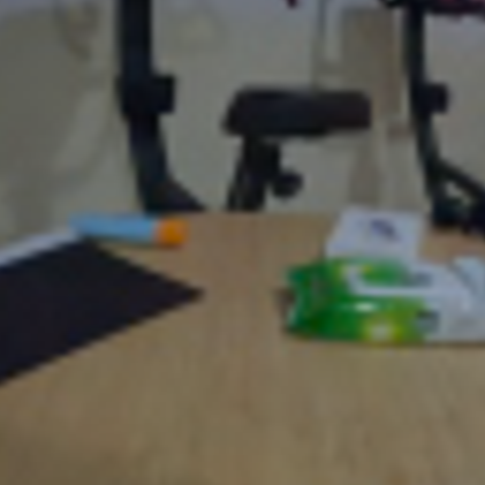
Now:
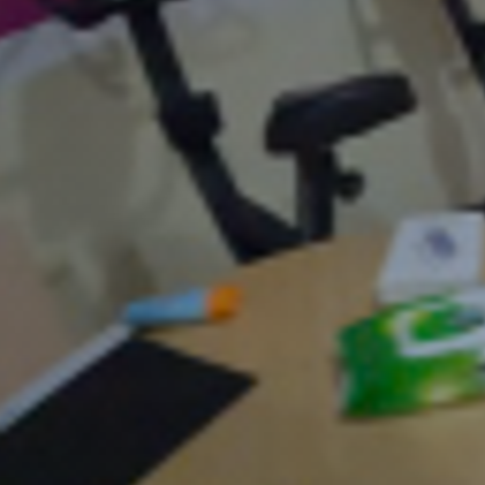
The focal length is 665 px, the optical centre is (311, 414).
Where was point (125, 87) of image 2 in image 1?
[89, 50]
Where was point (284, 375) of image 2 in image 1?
[229, 296]
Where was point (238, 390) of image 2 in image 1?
[185, 297]
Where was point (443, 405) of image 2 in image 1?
[381, 341]
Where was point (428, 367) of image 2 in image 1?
[373, 307]
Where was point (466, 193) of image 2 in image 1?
hidden
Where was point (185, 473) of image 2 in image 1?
[128, 350]
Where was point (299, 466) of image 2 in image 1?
[243, 361]
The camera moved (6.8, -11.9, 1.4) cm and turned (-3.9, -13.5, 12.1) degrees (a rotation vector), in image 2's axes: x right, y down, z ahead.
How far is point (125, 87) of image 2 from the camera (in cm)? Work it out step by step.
Match in image 1: (89, 50)
Lens distortion: too large to triangulate
Depth by eye ≈ 182.7 cm
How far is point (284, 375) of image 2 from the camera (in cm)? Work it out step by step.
Match in image 1: (229, 296)
Lens distortion: small
With the camera's turn undone = (229, 296) rotated by (3.9, 13.5, -12.1) degrees = (357, 253)
Parallax in y = 253 − 375 = -122 px
Pixels from centre = 253 − 414 = -161 px
Depth = (focal length × move down − pixels from centre × move ahead) ÷ parallax = (665 × (-11.9) − (-161) × 1.4) ÷ (-122) = (-7913.5 − (-225.4)) ÷ (-122) = -7688.1 ÷ (-122) = 63.0 cm
